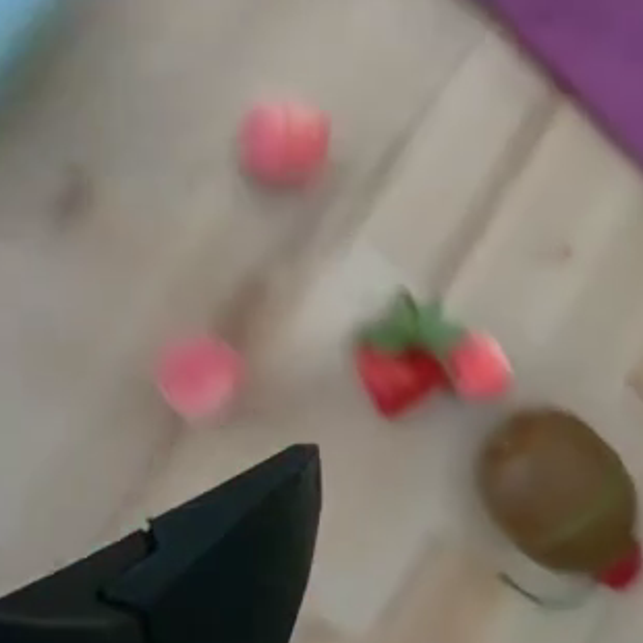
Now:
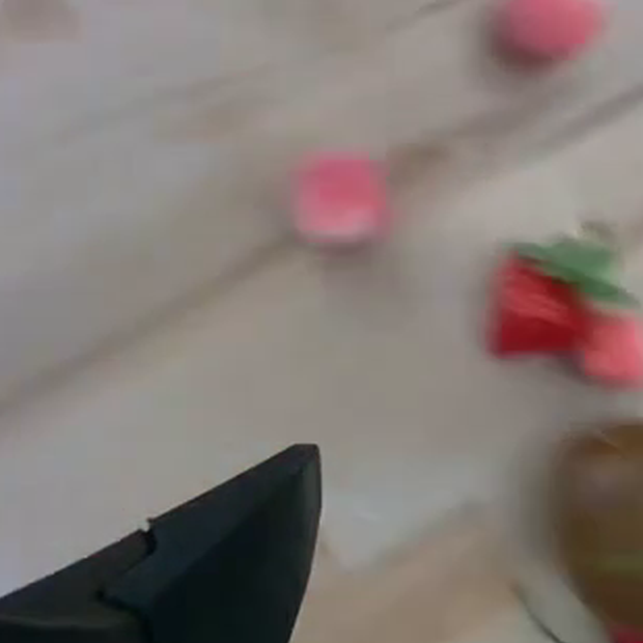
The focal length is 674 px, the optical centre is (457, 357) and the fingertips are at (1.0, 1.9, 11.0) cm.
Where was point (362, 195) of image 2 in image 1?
[215, 363]
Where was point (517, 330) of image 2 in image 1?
[392, 398]
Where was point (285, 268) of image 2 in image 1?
[192, 440]
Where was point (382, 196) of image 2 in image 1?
[231, 354]
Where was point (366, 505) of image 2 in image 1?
[353, 577]
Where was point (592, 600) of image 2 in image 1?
[561, 565]
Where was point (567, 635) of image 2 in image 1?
[559, 593]
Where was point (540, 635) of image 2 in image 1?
[537, 606]
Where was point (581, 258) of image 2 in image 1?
[414, 314]
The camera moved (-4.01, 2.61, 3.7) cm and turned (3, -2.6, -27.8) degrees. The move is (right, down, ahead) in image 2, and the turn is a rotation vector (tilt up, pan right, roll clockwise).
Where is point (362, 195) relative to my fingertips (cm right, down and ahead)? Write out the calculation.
In image 1: (215, 363)
Lens distortion: small
With the camera's turn undone = (215, 363) rotated by (-3, 2.6, 27.8) degrees = (265, 292)
Parallax in x = 265 − 362 = -97 px
Pixels from centre = 265 − 457 = -192 px
Depth = (focal length × move right − pixels from centre × move ahead) / parallax = (674 × (-4.01) − (-192) × 3.7) / (-97) = (-2702.74 − (-710.4)) / (-97) = -1992.34 / (-97) = 20.5 cm
Right of the camera = (x − centre x) × depth / focal length = (362 − 457) × 20.5 / 674 = -2.9 cm
Down from the camera = (y − centre y) × depth / focal length = (195 − 357) × 20.5 / 674 = -4.9 cm
Offset = (right, down, depth) − fingertips = (-2.9, -4.9, 20.5) − (1.0, 1.9, 11.0) = (-3.9, -6.8, 9.5) cm
Between the fingers? no
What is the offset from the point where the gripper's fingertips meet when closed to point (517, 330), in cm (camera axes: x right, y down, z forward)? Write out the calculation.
In image 1: (392, 398)
Lens distortion: small
With the camera's turn undone = (392, 398) rotated by (-3, 2.6, 27.8) degrees = (401, 404)
Parallax in x = 401 − 517 = -116 px
Pixels from centre = 401 − 457 = -56 px
Depth = (focal length × move right − pixels from centre × move ahead) / parallax = (674 × (-4.01) − (-56) × 3.7) / (-116) = (-2702.74 − (-207.2)) / (-116) = -2495.54 / (-116) = 21.5 cm
Right of the camera = (x − centre x) × depth / focal length = (517 − 457) × 21.5 / 674 = 1.9 cm
Down from the camera = (y − centre y) × depth / focal length = (330 − 357) × 21.5 / 674 = -0.9 cm
Offset = (right, down, depth) − fingertips = (1.9, -0.9, 21.5) − (1.0, 1.9, 11.0) = (0.9, -2.8, 10.5) cm
Between the fingers? no
